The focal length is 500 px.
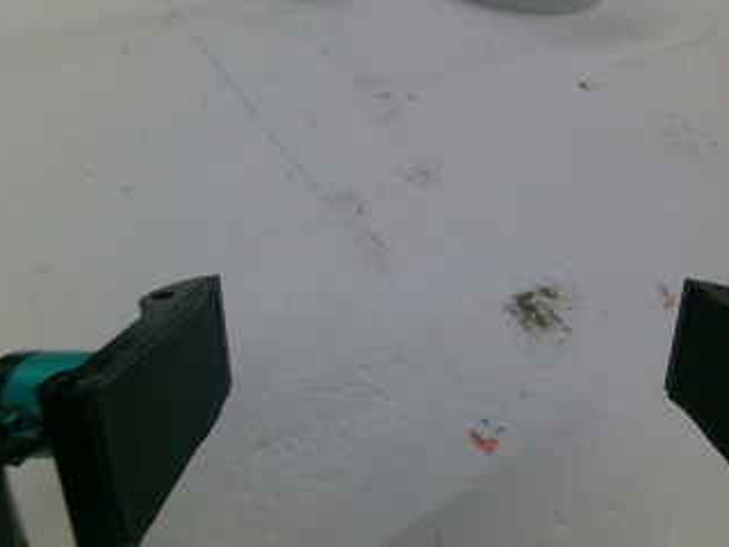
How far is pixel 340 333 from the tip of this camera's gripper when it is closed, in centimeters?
5.6

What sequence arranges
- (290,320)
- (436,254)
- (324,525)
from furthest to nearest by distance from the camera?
1. (436,254)
2. (290,320)
3. (324,525)

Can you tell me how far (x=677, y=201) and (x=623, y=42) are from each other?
0.460ft

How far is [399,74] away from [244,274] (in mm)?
140

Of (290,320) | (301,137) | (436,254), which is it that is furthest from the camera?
(301,137)

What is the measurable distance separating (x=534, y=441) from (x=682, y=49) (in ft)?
0.961

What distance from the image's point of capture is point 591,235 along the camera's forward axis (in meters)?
0.197

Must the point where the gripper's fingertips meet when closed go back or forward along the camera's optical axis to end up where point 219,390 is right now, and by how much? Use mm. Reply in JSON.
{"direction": "back", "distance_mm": 18}

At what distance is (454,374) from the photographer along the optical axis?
0.156 m

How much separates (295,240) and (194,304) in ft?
0.322

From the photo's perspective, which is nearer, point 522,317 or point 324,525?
point 324,525

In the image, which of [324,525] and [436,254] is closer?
[324,525]

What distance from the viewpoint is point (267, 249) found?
6.97 inches

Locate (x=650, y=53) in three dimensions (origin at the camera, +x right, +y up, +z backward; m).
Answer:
(0.177, 0.136, -0.293)

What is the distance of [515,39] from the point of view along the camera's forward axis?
0.927 feet

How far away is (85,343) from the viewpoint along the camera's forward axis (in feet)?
0.495

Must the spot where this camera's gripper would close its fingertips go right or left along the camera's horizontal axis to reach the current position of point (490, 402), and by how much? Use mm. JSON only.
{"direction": "right", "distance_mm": 22}

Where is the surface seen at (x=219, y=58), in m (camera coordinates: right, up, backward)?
(-0.068, 0.102, -0.239)

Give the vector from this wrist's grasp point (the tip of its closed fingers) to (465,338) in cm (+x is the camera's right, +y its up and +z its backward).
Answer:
(1.6, -1.4, -5.2)

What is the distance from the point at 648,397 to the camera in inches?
6.20

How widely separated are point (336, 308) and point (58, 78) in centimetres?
16.2

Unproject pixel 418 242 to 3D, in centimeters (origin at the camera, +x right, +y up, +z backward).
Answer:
(2.0, 1.2, -18.6)

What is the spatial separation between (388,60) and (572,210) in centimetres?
12.3

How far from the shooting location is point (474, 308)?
0.171m

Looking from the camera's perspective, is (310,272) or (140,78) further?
(140,78)

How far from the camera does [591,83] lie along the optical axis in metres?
0.265

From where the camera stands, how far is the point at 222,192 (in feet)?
0.624
